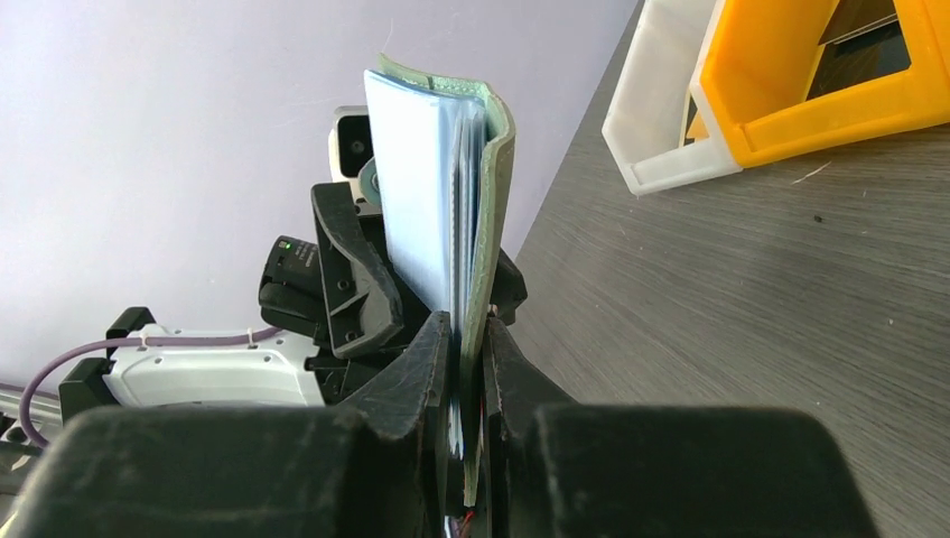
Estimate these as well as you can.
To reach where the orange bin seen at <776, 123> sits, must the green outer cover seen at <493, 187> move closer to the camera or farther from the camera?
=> farther
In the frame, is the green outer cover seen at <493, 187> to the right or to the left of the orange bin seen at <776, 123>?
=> left
